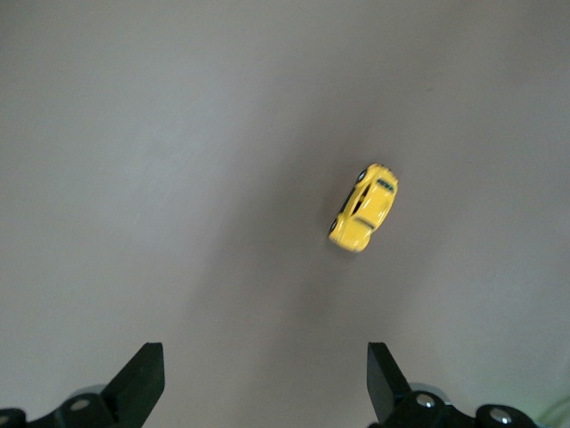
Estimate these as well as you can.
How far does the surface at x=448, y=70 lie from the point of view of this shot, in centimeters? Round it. 41 cm
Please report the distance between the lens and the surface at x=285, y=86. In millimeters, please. 391 mm
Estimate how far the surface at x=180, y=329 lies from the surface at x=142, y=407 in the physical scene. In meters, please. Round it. 0.32 m
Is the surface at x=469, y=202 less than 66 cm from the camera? yes
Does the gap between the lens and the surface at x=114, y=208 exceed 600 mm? no
